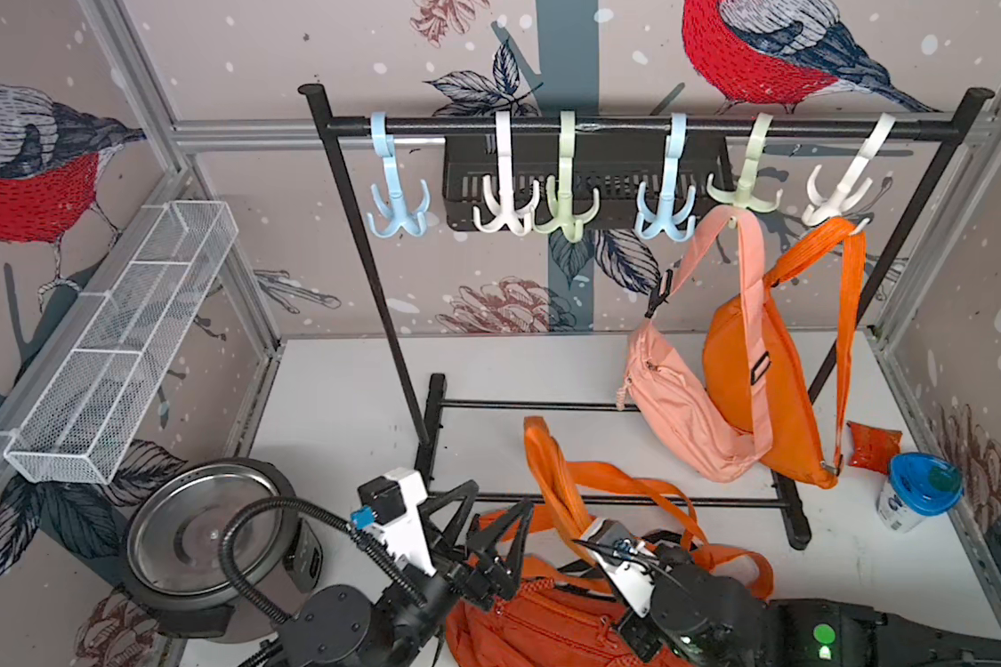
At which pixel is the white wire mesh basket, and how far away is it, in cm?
(136, 319), 82.5 cm
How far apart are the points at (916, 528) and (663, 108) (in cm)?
72.7
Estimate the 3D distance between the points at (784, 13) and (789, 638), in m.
0.788
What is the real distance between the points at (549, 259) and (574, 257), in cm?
4.5
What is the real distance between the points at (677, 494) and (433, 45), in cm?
72.6
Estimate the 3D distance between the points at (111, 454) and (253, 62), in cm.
57.0
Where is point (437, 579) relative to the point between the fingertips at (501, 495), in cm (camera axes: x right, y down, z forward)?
-5.2, 6.2, -6.7
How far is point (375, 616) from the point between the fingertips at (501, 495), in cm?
18.1
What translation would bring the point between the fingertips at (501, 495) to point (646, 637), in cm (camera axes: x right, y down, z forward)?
13.9, 13.1, -1.8
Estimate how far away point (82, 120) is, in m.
0.802
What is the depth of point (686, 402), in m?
0.956
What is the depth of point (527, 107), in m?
0.957
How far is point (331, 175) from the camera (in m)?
0.671
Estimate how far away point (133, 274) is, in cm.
82.3
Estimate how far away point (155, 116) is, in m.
0.908
